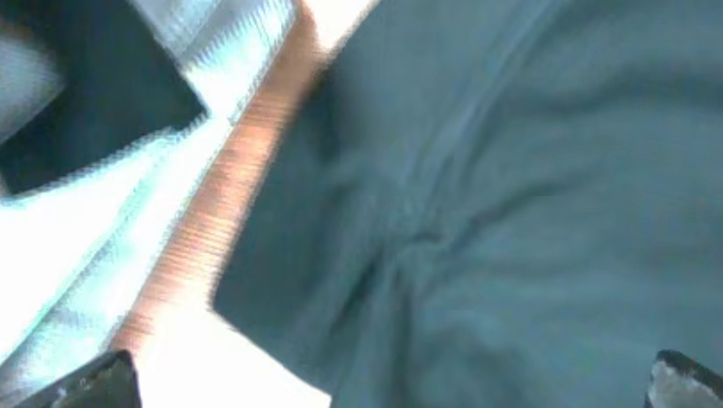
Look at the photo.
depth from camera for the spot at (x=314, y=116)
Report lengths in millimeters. 208
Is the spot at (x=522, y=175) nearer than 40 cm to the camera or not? Yes
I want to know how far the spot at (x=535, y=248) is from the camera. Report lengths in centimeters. 19.2
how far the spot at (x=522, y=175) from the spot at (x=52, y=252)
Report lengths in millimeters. 145
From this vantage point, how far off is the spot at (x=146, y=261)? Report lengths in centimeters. 21.0
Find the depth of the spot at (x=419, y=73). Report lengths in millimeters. 203
